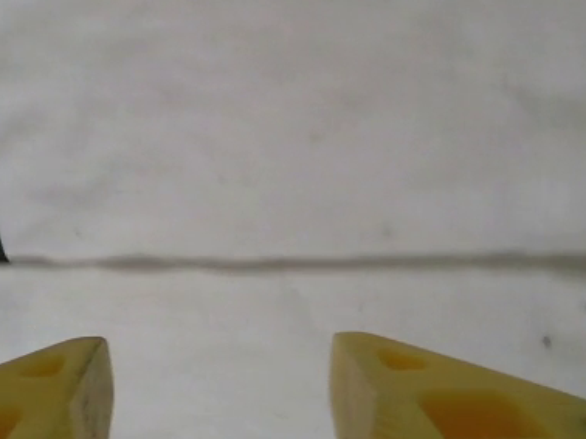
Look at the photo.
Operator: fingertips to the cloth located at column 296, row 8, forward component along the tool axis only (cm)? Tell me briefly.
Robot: About 10.0 centimetres.
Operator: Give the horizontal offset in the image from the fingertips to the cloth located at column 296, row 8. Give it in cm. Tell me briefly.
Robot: Close to 2.3 centimetres to the right.
